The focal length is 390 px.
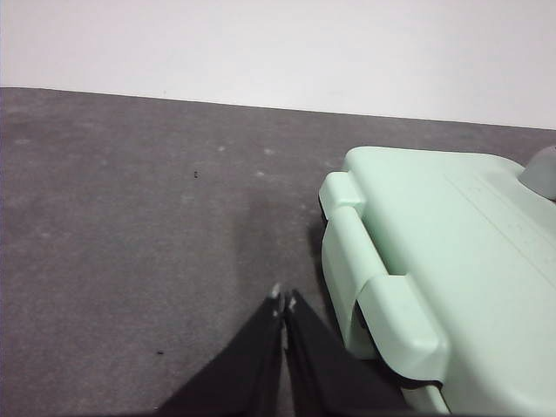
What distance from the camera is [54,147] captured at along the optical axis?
465 millimetres

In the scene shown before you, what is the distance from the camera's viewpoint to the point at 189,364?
0.793 feet

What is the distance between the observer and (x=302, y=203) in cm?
42.5

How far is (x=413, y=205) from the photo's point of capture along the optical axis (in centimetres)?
26.4

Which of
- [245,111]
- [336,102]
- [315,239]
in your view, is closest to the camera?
[315,239]

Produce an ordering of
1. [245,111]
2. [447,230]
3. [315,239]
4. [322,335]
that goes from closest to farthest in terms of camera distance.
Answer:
[322,335], [447,230], [315,239], [245,111]

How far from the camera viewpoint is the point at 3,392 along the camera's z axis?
8.42 inches

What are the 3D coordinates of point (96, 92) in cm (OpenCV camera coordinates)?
(-29.7, -19.1, 65.7)

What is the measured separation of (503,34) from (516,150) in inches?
8.24

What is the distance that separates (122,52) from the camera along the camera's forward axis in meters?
0.630

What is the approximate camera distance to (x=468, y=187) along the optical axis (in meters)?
0.295

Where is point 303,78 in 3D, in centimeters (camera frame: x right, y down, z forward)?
(4.5, -22.4, 68.6)

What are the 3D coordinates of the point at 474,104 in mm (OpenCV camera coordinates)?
(373, -198, 749)

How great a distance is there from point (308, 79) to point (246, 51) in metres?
0.117

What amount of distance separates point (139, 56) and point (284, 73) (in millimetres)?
234

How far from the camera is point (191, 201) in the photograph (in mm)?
400

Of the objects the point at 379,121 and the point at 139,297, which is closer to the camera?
the point at 139,297

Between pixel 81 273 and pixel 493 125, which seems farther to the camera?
pixel 493 125

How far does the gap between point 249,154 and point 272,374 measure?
439mm

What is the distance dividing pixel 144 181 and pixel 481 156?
13.16 inches

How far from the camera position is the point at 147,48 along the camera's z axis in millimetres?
631

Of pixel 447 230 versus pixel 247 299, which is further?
pixel 247 299

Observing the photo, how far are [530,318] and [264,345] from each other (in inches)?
6.03
